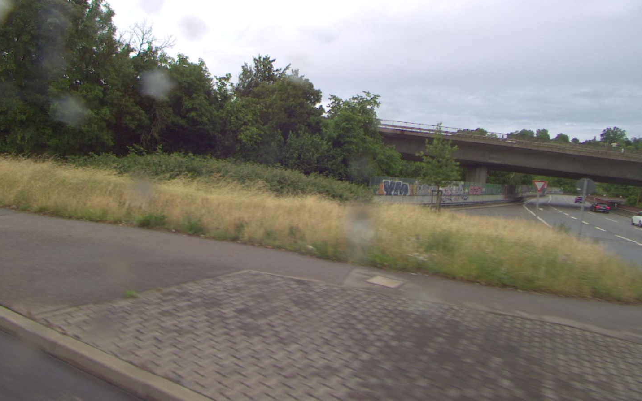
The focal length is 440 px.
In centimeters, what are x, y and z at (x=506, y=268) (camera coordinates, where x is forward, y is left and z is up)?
(931, -370, -131)

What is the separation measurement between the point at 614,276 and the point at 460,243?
2994mm

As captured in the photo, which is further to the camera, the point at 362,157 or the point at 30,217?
the point at 362,157

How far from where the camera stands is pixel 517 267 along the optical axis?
9.38 metres

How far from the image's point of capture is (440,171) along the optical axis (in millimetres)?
27742

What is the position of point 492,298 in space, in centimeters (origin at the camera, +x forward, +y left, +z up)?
(776, -285, -158)

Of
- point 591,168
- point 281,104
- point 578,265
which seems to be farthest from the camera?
point 591,168

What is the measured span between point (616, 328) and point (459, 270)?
282 centimetres

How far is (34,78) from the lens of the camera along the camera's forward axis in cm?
2280

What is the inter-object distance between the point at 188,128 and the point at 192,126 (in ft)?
3.49

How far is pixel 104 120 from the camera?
25080 millimetres

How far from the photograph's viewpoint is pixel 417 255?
370 inches

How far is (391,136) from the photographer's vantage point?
70.3 metres

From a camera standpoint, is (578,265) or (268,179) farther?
(268,179)

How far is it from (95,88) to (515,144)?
61.6m

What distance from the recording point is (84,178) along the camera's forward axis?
46.6ft

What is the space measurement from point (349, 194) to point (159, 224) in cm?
1475

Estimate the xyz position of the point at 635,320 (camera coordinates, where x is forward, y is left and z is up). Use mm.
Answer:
(7776, -5096, -1878)

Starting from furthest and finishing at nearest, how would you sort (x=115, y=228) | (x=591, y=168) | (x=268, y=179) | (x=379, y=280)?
(x=591, y=168) → (x=268, y=179) → (x=115, y=228) → (x=379, y=280)

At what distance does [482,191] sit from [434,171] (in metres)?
35.9

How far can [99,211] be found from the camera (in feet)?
32.1

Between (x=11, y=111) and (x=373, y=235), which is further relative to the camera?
(x=11, y=111)

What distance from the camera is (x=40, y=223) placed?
8.12 m
